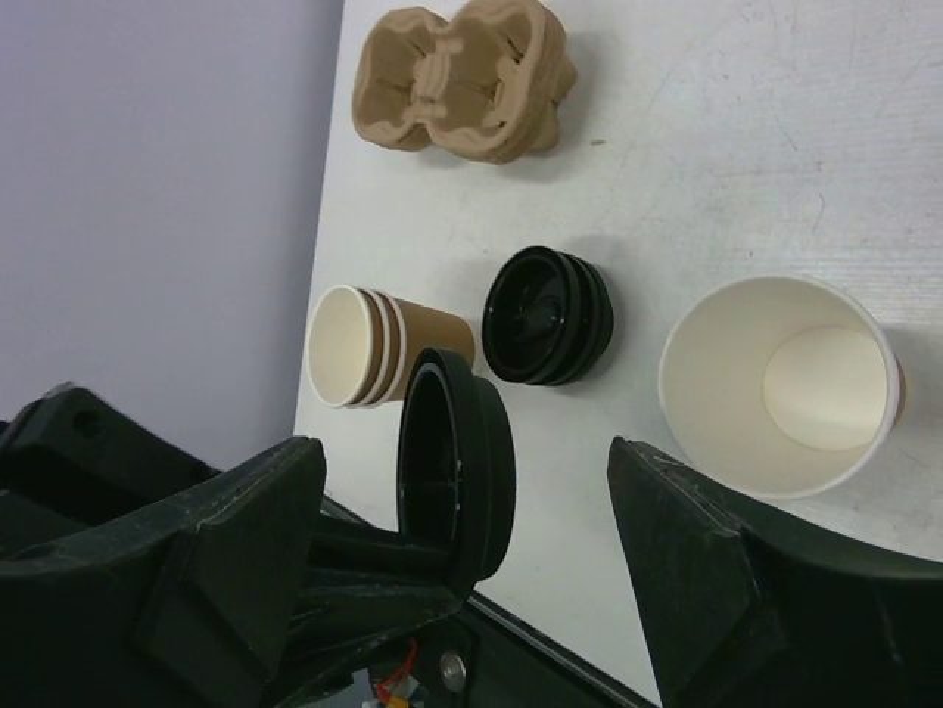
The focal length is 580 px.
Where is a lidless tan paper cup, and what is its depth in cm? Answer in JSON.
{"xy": [781, 376], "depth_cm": 30.0}
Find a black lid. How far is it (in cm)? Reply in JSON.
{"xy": [457, 486], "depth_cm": 16.8}
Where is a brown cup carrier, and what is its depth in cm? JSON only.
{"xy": [473, 84], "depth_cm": 43.6}
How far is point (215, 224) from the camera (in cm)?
65.2
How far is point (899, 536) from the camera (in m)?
0.260
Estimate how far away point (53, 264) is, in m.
0.557
